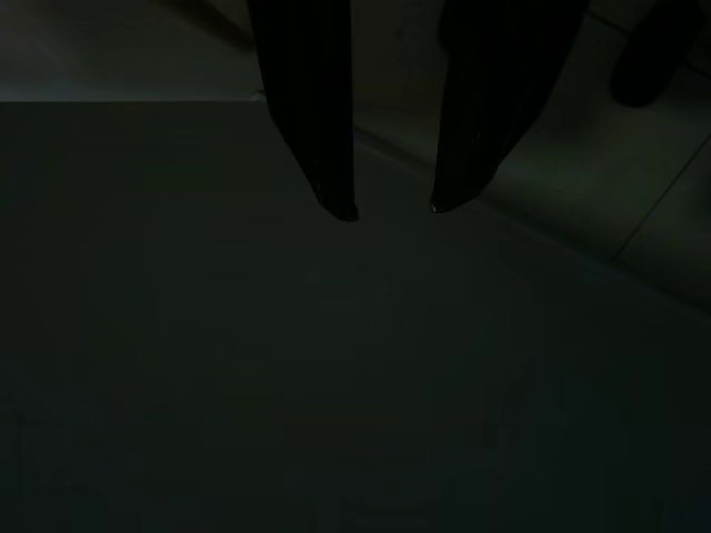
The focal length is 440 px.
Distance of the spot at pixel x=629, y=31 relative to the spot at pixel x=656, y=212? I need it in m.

0.244 m

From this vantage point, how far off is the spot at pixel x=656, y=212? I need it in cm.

62.2 cm

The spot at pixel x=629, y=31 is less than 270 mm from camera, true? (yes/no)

no

